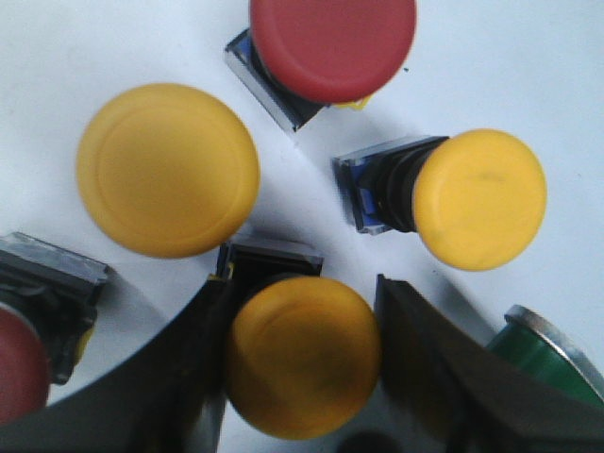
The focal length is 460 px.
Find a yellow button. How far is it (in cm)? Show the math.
Position in the image: (168, 169)
Edge pixels: (77, 170), (259, 170)
Span in the image = 259 - 77 = 182 px
Physical span ~ 3.8 cm
Distance = focal length * physical span / span in the image = 460 * 3.8 / 182 = 9.6 cm
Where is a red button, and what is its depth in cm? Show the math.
Position in the image: (332, 51)
Edge pixels: (258, 51), (408, 51)
Span in the image = 408 - 258 = 150 px
Physical span ~ 3.5 cm
Distance = focal length * physical span / span in the image = 460 * 3.5 / 150 = 10.7 cm
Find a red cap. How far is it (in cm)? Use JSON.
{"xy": [24, 362], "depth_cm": 9.7}
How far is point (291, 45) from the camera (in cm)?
10.2
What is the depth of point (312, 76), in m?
0.104
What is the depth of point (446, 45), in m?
0.192
